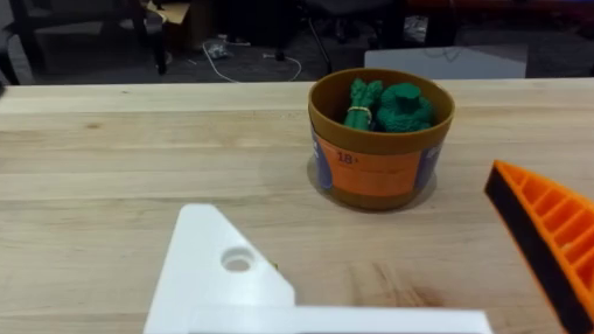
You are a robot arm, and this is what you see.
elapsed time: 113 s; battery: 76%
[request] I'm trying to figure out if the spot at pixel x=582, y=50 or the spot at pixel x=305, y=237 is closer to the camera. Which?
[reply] the spot at pixel x=305, y=237
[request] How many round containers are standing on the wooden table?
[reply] Just one
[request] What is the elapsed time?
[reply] 113 s
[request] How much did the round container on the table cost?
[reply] The photo doesn't show its price, so I can't tell.
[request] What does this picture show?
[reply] A round brown tub with an orange and purple label holds green toy-like vegetables on a light wooden table, with white and orange gripper parts in the foreground and cables on the floor behind.
